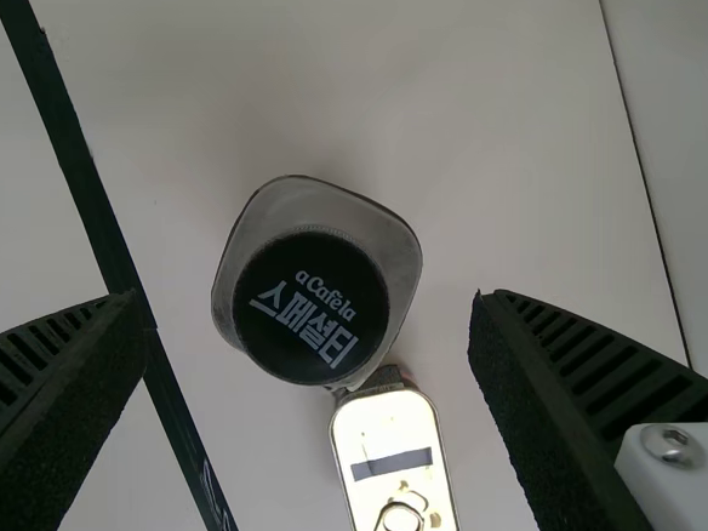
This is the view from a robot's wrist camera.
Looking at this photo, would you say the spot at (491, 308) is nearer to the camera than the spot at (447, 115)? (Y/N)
Y
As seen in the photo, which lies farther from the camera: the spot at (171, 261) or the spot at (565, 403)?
The spot at (171, 261)
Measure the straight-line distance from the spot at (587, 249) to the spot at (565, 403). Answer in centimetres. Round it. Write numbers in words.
Twenty-four centimetres
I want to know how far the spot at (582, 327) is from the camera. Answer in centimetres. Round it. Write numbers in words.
Nine centimetres
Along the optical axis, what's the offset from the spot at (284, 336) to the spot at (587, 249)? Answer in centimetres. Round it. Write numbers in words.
Seventeen centimetres
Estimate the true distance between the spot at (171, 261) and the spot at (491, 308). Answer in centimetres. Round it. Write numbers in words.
Twenty-two centimetres
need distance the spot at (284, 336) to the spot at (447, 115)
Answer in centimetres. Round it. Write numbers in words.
Twenty centimetres
